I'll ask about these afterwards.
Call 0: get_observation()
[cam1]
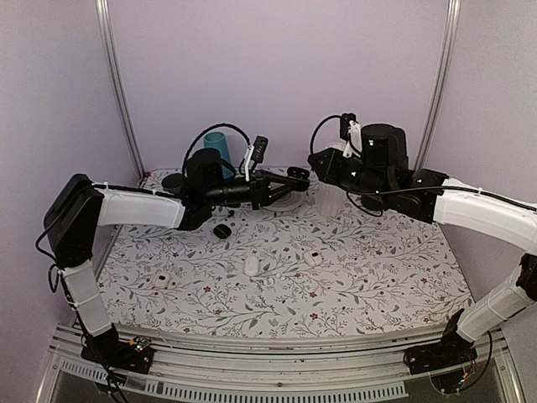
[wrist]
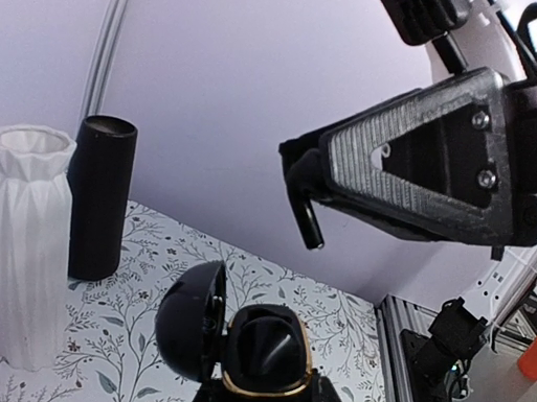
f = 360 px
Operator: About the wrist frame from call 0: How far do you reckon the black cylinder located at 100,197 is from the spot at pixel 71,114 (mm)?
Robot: About 359 millimetres.
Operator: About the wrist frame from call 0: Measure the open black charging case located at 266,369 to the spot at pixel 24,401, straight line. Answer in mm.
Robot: About 334 millimetres.
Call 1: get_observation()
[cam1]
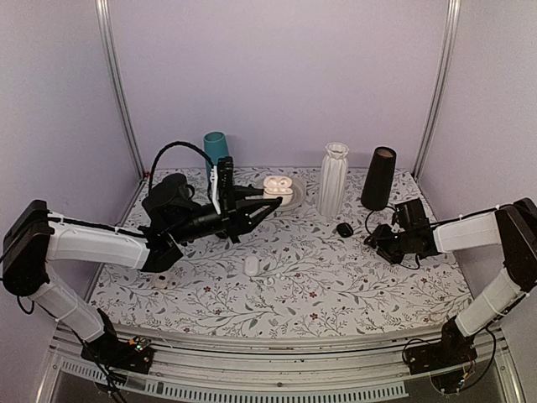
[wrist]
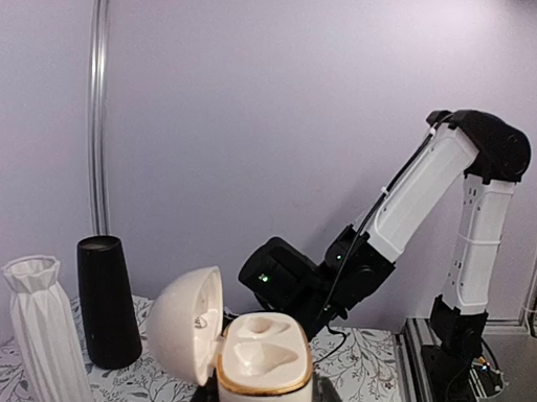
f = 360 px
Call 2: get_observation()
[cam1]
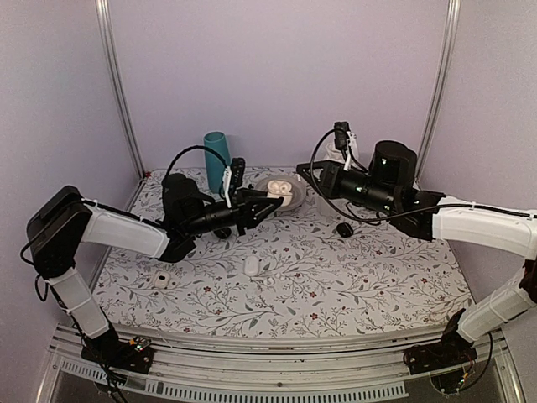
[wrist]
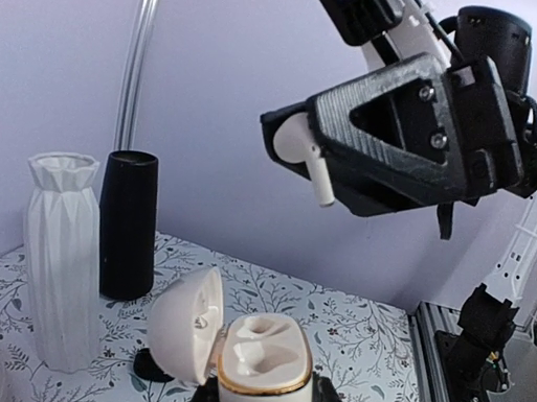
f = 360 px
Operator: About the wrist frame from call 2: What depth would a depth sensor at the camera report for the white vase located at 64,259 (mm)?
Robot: About 293 millimetres.
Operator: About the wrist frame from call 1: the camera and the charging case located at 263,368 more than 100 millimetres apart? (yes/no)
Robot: No.
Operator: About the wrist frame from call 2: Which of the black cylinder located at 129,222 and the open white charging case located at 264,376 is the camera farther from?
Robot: The black cylinder.
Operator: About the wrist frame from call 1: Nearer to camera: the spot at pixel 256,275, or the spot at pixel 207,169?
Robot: The spot at pixel 256,275.
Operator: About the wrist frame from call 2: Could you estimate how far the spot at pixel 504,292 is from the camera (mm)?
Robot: About 416 millimetres.
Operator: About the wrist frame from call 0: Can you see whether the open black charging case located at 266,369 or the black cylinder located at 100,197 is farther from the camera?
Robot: The black cylinder.
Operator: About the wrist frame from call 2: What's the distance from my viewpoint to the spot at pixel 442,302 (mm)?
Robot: About 688 millimetres.
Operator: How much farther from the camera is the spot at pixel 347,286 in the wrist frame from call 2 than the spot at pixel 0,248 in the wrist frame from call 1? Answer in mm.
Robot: 206 millimetres.
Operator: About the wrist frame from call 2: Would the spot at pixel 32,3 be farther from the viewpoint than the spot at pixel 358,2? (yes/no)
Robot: Yes.
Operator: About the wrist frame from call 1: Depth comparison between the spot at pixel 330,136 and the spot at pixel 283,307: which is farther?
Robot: The spot at pixel 330,136.
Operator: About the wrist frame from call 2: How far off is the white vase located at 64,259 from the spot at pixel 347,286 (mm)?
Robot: About 582 millimetres.
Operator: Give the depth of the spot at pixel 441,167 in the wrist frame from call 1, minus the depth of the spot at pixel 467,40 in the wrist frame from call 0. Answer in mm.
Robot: 251 millimetres.
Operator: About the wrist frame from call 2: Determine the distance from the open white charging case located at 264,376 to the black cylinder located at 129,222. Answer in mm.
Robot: About 430 millimetres.
